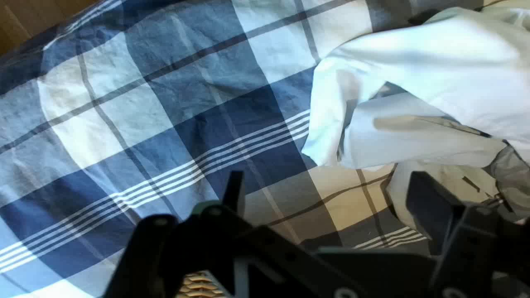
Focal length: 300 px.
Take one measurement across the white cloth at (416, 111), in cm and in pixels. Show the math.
True size ≈ 17.8 cm
Opposite edges: (415, 26), (417, 159)
Size in the image = √((417 − 415)² + (159 − 26)²) = 133 px
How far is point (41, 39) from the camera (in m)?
0.443
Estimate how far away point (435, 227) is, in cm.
13.4
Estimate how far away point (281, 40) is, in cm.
40.7
